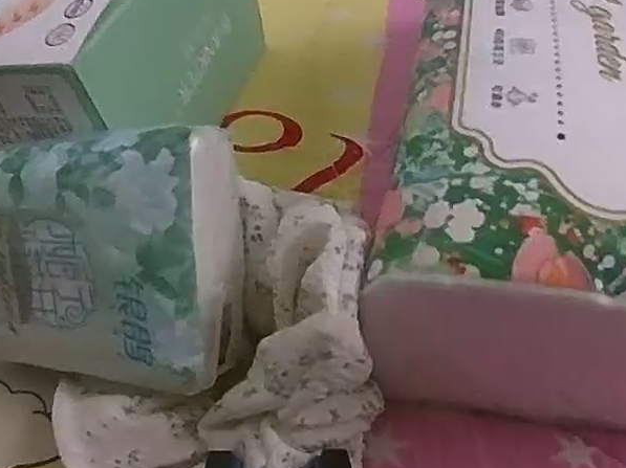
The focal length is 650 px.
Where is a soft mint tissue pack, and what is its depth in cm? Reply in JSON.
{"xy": [92, 250], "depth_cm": 12.7}
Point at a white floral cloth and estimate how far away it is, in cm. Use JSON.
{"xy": [133, 453], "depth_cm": 13.8}
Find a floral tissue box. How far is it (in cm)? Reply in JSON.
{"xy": [588, 250], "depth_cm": 9.3}
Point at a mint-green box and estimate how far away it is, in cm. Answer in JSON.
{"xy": [122, 19], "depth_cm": 13.7}
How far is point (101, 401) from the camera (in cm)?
14.2
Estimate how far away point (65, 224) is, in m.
0.127
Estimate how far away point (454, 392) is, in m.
0.133
